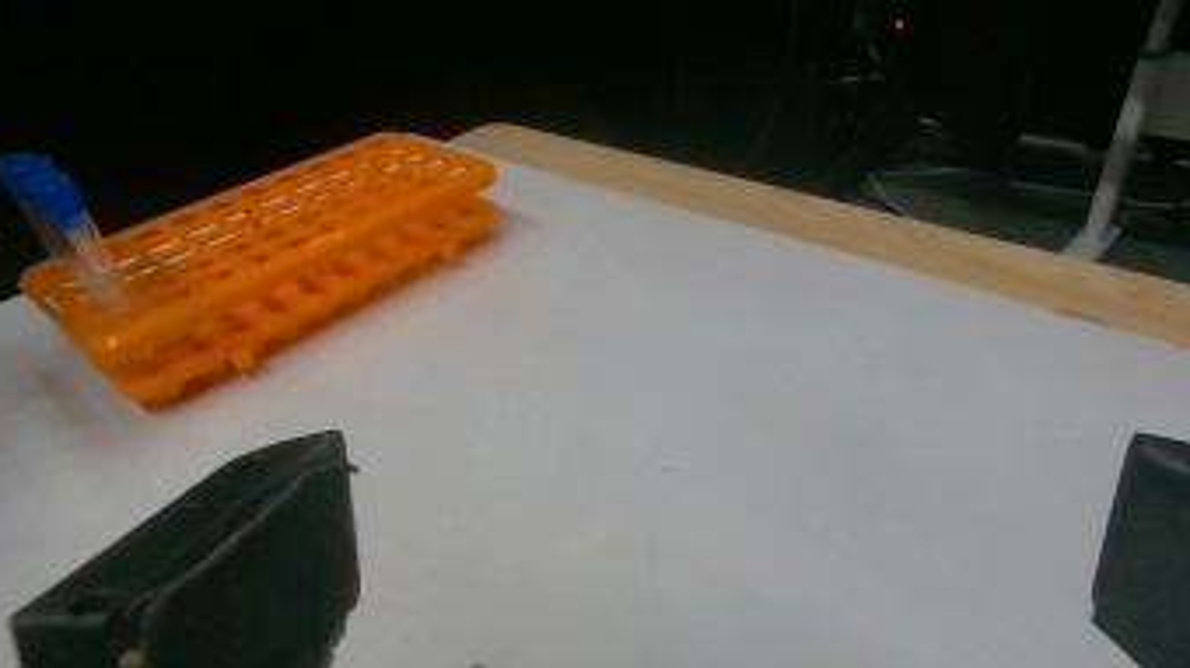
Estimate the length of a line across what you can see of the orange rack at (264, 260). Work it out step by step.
Real size ≈ 22.9 cm
Edges: (75, 344), (487, 185)
Size in the image = sqrt((487 - 75)^2 + (344 - 185)^2) = 442 px
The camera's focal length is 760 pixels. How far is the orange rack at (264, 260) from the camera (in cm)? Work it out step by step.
Depth = focal length * real size / size in the image = 760 * 22.9 / 442 = 39.4 cm
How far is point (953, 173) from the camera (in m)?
1.941
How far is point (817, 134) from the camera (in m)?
1.661
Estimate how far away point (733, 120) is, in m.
1.587
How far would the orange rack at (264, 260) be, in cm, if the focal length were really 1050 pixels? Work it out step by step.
Depth = focal length * real size / size in the image = 1050 * 22.9 / 442 = 54.4 cm
